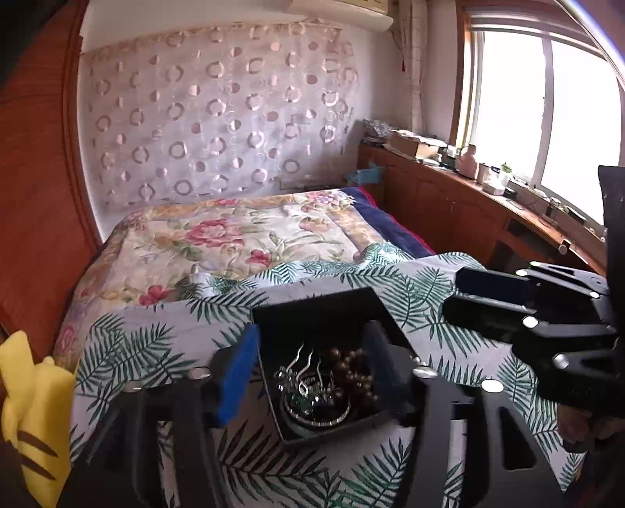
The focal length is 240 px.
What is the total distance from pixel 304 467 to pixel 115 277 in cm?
85.4

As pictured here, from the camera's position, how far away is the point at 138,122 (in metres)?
1.231

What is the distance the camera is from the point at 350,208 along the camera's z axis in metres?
1.277

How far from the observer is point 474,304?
0.099 metres

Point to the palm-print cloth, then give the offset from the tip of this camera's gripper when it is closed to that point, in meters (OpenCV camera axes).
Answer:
(156, 352), offset (-0.179, 0.065, 0.092)

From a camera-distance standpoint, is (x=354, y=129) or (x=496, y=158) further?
(x=354, y=129)

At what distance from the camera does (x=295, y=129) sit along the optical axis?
1775mm

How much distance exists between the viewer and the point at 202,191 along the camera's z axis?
1.793 meters

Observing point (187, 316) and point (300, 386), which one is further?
point (187, 316)

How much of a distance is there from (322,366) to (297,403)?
45mm

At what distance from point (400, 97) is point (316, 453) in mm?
2469

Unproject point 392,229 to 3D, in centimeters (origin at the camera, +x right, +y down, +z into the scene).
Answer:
(38.3, -17.5, 110.0)

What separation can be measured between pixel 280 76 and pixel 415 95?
113.9cm

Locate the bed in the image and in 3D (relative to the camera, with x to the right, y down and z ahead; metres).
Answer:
[234, 235], at (-0.331, -0.133, 0.988)

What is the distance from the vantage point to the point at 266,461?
15.0 cm

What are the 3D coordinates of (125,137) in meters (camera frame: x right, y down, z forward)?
(-1.458, -1.002, 1.244)

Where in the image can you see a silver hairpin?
[303, 389]

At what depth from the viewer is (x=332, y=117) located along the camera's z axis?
1790 millimetres

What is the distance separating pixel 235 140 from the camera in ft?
5.455

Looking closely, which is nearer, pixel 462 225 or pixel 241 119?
pixel 462 225
